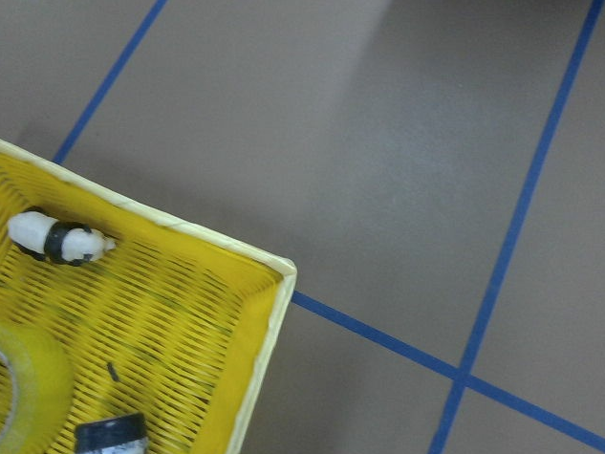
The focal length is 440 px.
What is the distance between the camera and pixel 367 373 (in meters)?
0.353

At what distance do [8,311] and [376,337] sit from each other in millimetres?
310

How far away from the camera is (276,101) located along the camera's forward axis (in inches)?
16.68

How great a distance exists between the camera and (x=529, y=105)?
0.411 meters

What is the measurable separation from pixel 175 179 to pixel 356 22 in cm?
23.8

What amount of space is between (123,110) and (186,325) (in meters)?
0.220

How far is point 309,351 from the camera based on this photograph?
1.179 ft

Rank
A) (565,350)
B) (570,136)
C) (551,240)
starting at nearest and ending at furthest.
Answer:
1. (565,350)
2. (551,240)
3. (570,136)

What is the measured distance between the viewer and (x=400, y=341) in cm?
35.9

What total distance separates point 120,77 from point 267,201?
0.652ft

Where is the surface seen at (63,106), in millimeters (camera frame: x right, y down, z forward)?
(-235, -119, 433)

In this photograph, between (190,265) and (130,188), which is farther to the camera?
(130,188)

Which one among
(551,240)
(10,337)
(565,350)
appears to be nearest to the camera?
(10,337)

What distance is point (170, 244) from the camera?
348mm

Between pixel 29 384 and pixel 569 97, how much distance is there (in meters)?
0.515

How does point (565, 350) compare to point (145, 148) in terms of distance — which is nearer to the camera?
point (565, 350)

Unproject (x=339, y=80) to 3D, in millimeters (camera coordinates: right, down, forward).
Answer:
(36, -142, 427)

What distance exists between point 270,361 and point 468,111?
0.946 feet

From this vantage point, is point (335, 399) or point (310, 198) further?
point (310, 198)

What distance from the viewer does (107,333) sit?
36.6 cm

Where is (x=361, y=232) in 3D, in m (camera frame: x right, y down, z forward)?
(0.052, 0.005, 0.386)

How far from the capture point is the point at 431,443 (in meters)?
0.338

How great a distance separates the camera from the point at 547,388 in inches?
13.61
